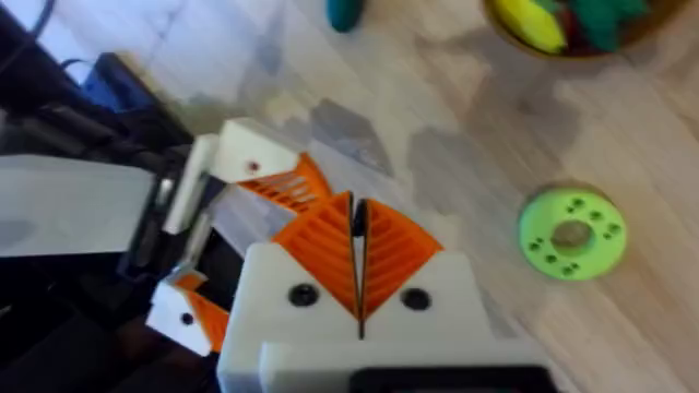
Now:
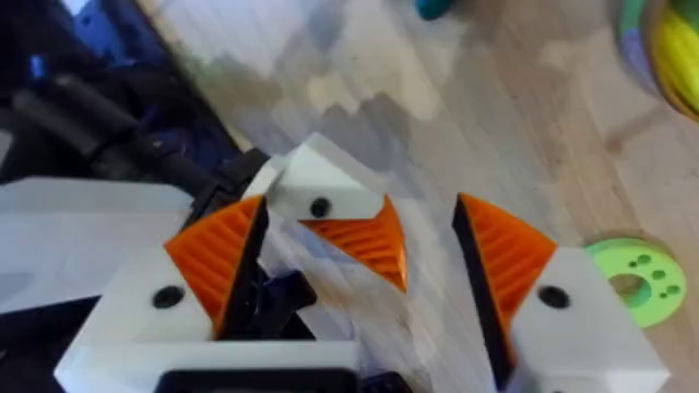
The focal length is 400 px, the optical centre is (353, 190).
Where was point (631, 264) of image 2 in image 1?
[570, 210]
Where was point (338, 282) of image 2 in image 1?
hidden
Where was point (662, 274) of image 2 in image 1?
[599, 215]
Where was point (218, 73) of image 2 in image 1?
[196, 109]
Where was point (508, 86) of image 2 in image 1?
[422, 73]
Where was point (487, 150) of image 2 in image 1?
[420, 130]
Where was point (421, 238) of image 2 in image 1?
hidden
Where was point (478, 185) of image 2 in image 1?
[421, 163]
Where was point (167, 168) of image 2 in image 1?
[132, 162]
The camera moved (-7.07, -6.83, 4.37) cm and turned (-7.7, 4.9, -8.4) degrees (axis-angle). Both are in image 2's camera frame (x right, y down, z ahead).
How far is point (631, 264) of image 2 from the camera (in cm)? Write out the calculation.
Match in image 1: (570, 210)
Lens distortion: small
Corrected for the turn = (570, 210) rotated by (7.7, -4.9, 8.4) degrees = (526, 184)
Parallax in x = 526 - 631 = -105 px
Pixels from centre = 526 - 353 = 173 px
Depth = (focal length * move right - pixels from centre * move ahead) / parallax = (400 * (-7.07) - 173 * 4.37) / (-105) = (-2828 - 756.01) / (-105) = -3584.01 / (-105) = 34.1 cm
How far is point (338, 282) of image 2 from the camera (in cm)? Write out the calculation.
Match in image 1: hidden, so can't triangulate
Estimated depth ~ 44.2 cm
